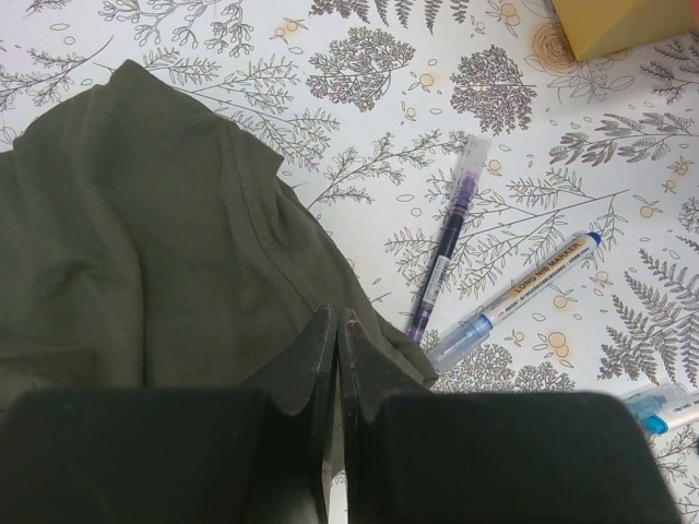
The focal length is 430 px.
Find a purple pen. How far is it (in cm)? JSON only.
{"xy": [472, 163], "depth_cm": 27.0}
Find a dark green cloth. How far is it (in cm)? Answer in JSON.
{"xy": [164, 262], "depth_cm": 22.9}
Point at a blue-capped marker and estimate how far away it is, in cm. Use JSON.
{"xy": [476, 328], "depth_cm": 25.3}
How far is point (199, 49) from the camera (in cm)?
27.4
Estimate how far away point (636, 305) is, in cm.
27.3
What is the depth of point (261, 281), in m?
0.218
